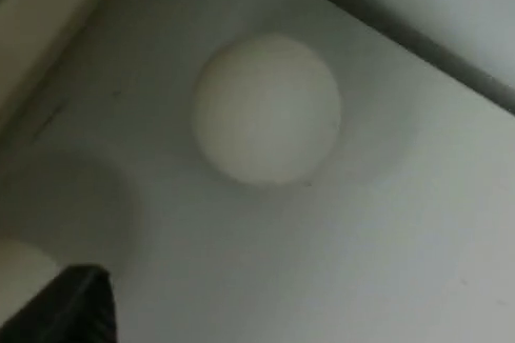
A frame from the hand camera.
the ball measured width (mm): 38
measured distance the ball at (265, 107) to the table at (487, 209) (mm): 74
